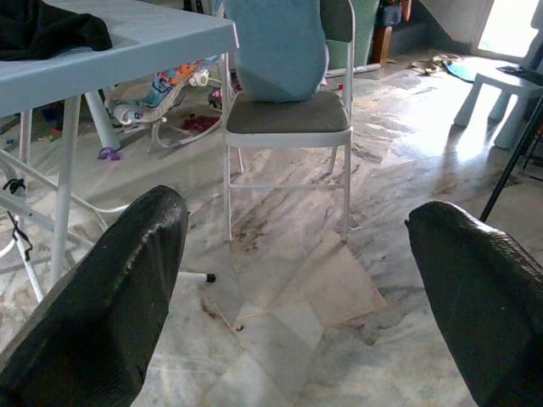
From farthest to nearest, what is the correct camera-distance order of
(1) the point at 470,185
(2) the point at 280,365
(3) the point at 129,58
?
(1) the point at 470,185 > (2) the point at 280,365 > (3) the point at 129,58

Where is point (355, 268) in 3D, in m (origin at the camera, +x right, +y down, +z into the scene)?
(0.256, 0.207, 1.052)

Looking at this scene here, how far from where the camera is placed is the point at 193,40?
505mm

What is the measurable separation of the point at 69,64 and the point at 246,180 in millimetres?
996

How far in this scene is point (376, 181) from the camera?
4.591ft

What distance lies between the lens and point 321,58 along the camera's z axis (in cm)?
100.7

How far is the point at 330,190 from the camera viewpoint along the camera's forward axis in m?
1.347

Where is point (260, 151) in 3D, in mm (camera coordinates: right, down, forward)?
(-50, -224, 1570)

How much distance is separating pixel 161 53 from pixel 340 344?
76.3 cm

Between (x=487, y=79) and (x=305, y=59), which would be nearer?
(x=305, y=59)

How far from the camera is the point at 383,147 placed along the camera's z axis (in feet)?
5.240

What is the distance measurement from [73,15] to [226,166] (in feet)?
2.164

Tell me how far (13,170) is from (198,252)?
21.00 inches

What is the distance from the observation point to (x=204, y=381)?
31.88 inches

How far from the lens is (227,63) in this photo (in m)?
1.086

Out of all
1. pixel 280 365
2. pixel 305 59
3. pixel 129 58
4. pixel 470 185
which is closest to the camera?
pixel 129 58

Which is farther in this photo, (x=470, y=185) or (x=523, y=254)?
(x=470, y=185)

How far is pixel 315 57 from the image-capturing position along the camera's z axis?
3.274ft

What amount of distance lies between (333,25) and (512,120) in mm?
1006

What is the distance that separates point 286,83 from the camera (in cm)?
102.9

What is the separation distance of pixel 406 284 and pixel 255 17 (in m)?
0.876

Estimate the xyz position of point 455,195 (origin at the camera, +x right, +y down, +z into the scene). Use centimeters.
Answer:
(70.4, -2.0, 132.0)

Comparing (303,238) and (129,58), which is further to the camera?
(303,238)
